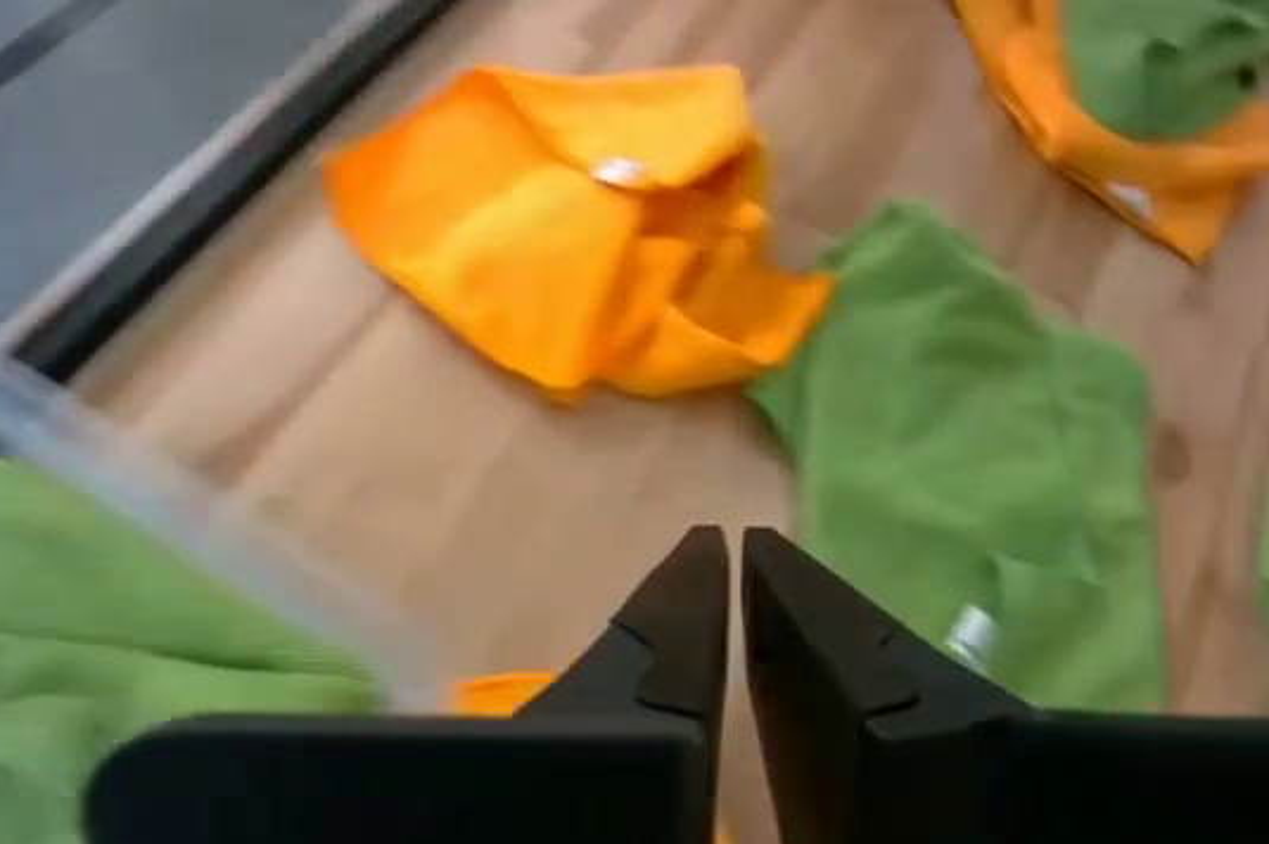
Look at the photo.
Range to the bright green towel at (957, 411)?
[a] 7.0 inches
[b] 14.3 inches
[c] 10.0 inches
b
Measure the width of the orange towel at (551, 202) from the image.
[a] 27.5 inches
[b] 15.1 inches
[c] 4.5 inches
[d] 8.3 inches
d
